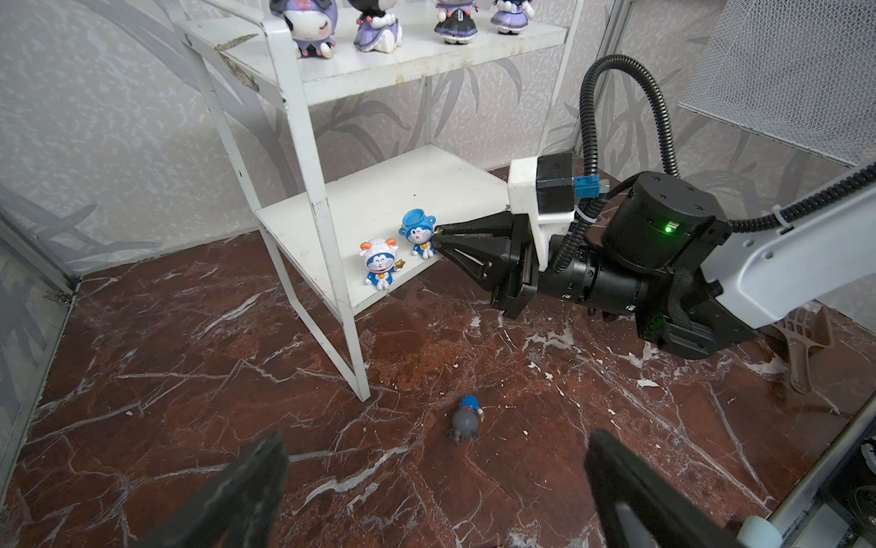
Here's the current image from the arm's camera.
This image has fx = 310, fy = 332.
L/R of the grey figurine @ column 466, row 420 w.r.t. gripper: right
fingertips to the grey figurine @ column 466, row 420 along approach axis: 18.3cm
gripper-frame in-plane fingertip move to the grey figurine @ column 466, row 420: right 3.8cm, down 21.3cm
